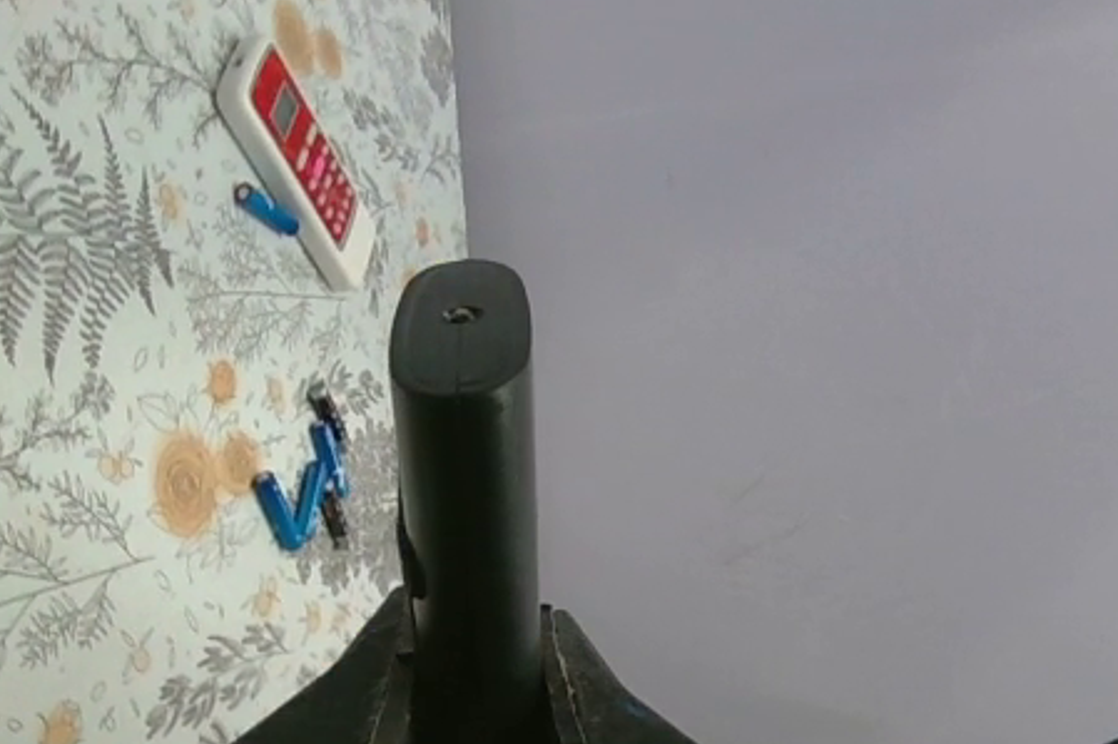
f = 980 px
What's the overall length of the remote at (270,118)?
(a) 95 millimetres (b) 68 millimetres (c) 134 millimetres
(c)
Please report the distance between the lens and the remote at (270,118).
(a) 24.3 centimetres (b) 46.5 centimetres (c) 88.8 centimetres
(b)
